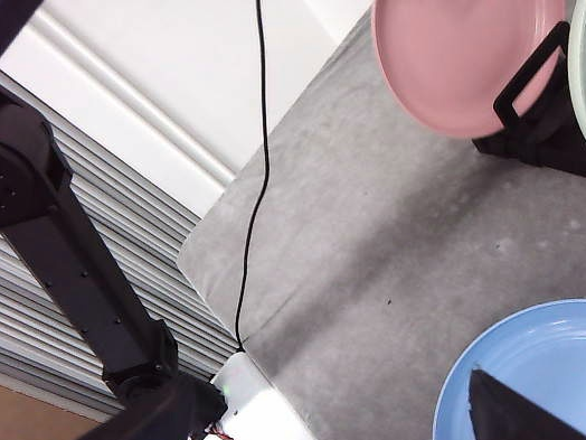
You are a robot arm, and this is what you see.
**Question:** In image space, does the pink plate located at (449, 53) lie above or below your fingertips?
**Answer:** Above

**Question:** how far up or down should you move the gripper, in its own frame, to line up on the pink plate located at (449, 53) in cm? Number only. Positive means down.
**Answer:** -8.7

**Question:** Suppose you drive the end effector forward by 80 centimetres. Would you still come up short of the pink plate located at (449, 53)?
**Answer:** No

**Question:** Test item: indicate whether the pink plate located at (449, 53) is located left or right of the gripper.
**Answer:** right

